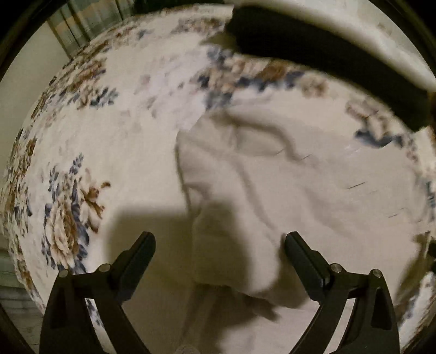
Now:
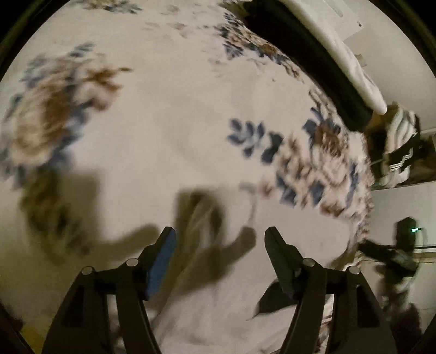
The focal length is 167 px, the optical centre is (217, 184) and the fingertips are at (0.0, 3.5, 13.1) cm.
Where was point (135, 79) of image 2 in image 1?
[115, 195]
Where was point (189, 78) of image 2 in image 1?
[159, 176]
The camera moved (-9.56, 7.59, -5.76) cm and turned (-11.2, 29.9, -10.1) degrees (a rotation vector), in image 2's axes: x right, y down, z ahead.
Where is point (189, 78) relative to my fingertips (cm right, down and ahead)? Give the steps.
Match in image 1: (159, 176)
Lens distortion: significant, but it mostly cancels in the depth
Without the rotation = (159, 176) rotated by (11.2, -29.9, 10.1) degrees = (26, 105)
Shift in x = 26 - 189 = -163 px
Pixels from centre = 26 - 217 = -191 px
Depth = (focal length · move right - pixels from centre · move ahead) / shift = (167 · (-9.56) - (-191) · (-5.76)) / (-163) = (-1596.52 - 1100.16) / (-163) = -2696.68 / (-163) = 16.5 cm
Right of the camera ≈ -3.3 cm
Down from the camera ≈ -12.4 cm
From the fingertips = (right, down, depth) - fingertips = (-3.3, -12.4, 16.5) - (0.0, 3.5, 13.1) = (-3.3, -15.9, 3.4) cm
Would the fingertips close on that exact spot? no
